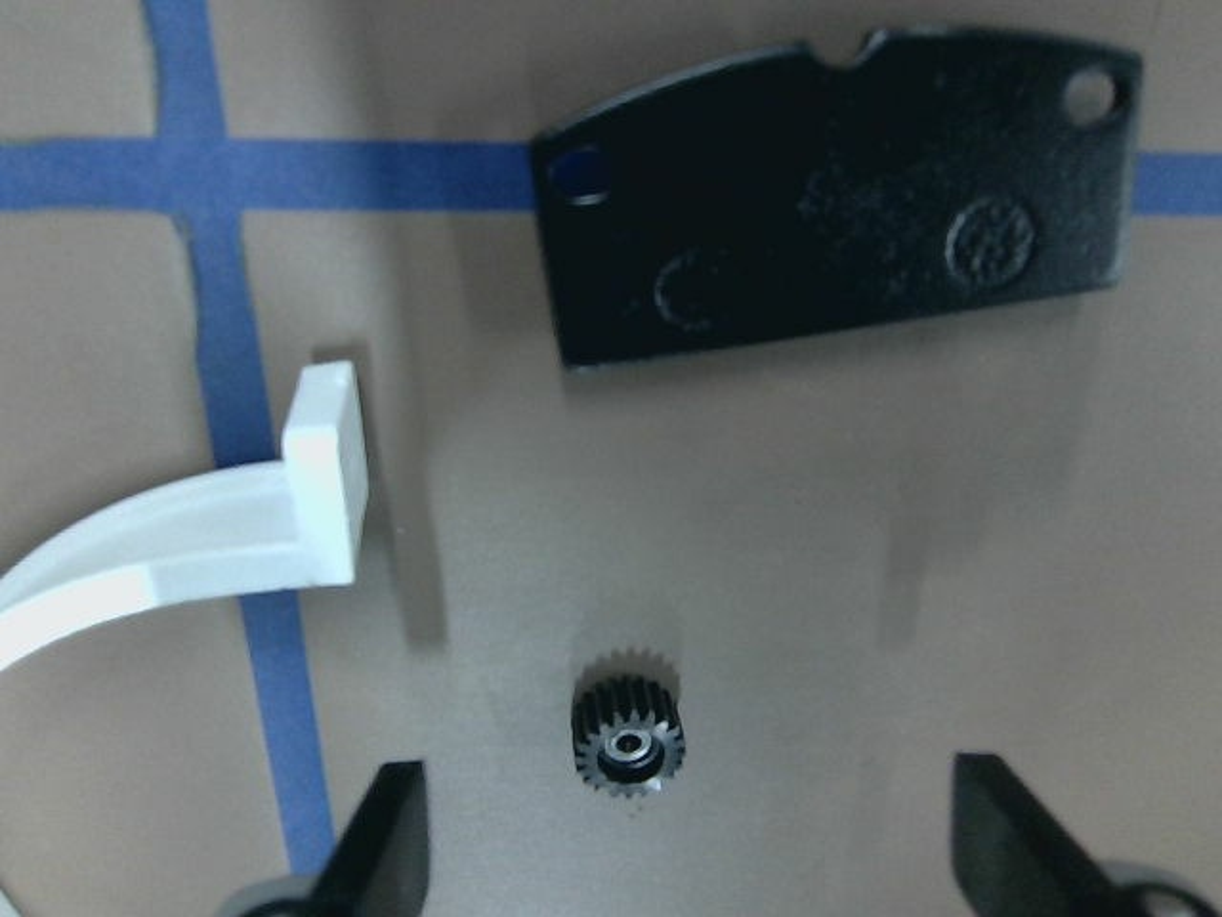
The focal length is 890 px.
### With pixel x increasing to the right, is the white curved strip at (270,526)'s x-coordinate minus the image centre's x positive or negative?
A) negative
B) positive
A)

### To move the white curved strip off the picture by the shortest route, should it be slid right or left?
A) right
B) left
B)

